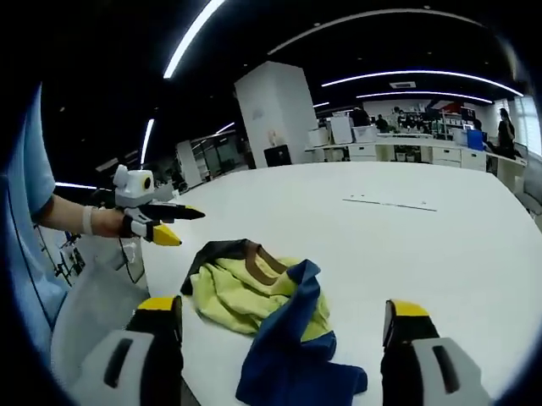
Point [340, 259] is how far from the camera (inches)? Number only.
11.8
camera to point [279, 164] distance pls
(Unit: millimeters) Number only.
2705
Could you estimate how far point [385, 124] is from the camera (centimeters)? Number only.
412.2
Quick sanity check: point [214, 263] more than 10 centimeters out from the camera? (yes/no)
Yes
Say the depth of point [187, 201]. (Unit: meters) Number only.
1.150
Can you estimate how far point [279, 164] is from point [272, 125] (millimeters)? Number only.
739
